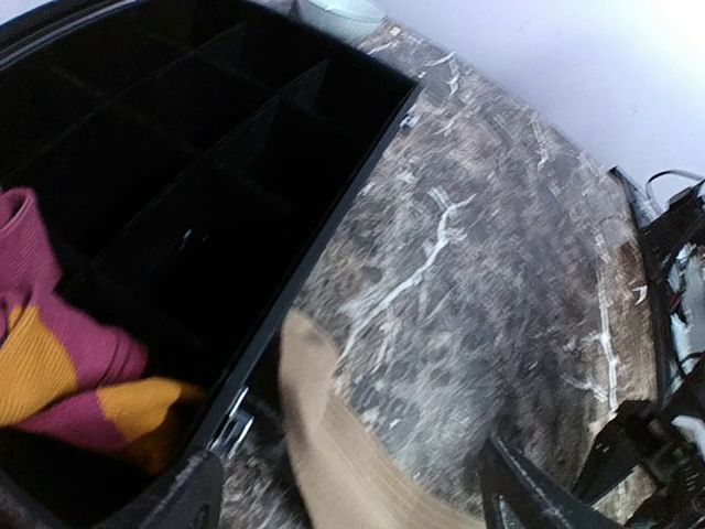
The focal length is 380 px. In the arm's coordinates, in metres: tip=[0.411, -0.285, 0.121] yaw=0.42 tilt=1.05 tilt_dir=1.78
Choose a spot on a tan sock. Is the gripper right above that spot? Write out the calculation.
Tan sock: pixel (354, 487)
Where the gripper would land: (281, 477)
Gap right in the picture ≈ 0.034 m
Gap up in the picture ≈ -0.005 m
Picture right, in the arm's axes = (cos(yaw), sin(yaw)) = (cos(0.42), sin(0.42)) = (0.913, 0.408)
Picture up, in the arm's axes = (-sin(yaw), cos(yaw)) = (-0.408, 0.913)
Move = gap right · picture right + gap up · picture up = 0.034 · (0.913, 0.408) + (-0.005) · (-0.408, 0.913) = (0.033, 0.009) m
Goal = tip + move = (0.411, -0.285) + (0.033, 0.009) = (0.444, -0.276) m
Distance to move = √(0.033² + 0.009²) = 0.034 m
Lined up (within 0.02 m)? 0.034 ≥ 0.02, so no
